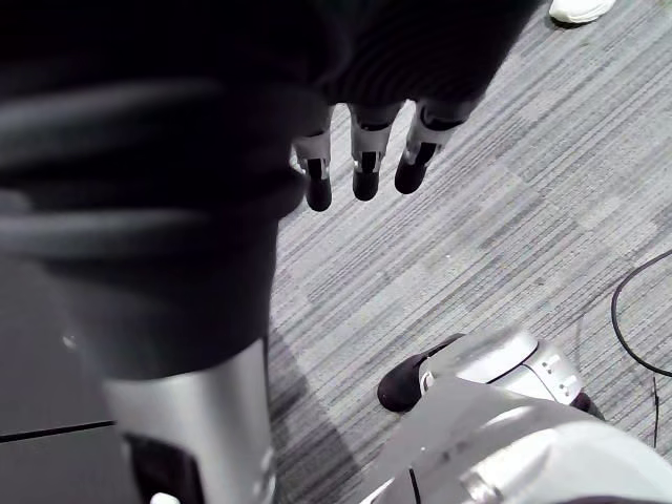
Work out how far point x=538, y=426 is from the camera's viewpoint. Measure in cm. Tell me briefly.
The depth of point x=538, y=426 is 8.1 cm.
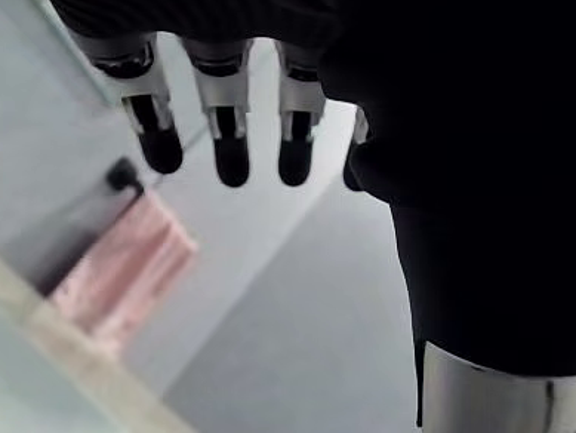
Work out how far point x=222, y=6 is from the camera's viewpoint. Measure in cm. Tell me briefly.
The depth of point x=222, y=6 is 8.1 cm.
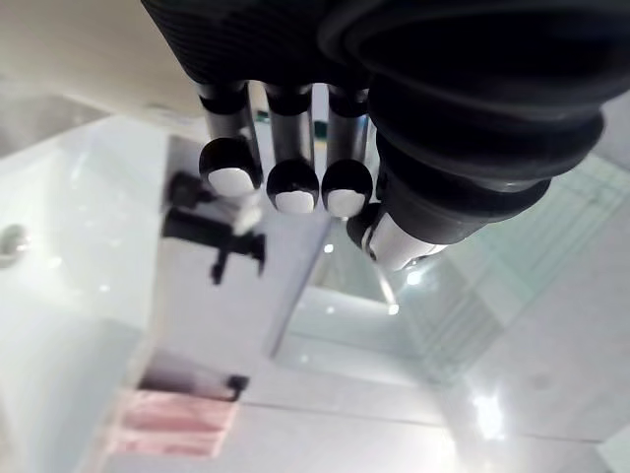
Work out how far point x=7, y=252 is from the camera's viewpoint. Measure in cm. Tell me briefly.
The depth of point x=7, y=252 is 37.7 cm.
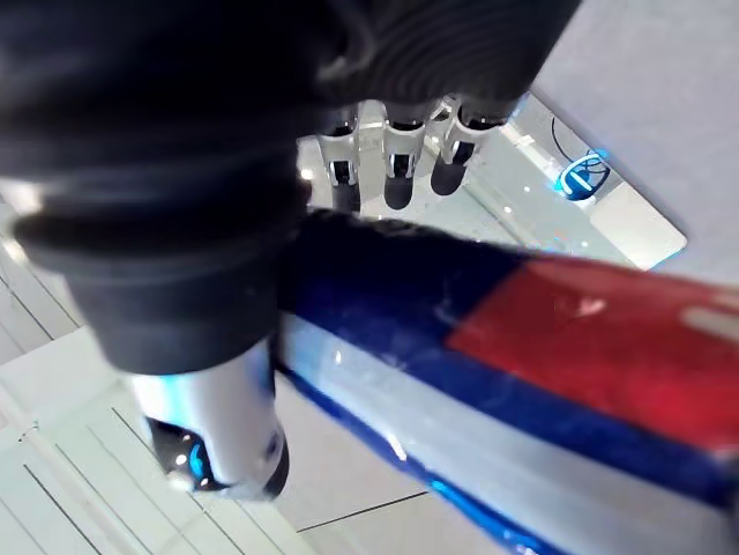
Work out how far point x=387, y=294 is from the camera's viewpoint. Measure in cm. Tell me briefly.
The depth of point x=387, y=294 is 8.8 cm.
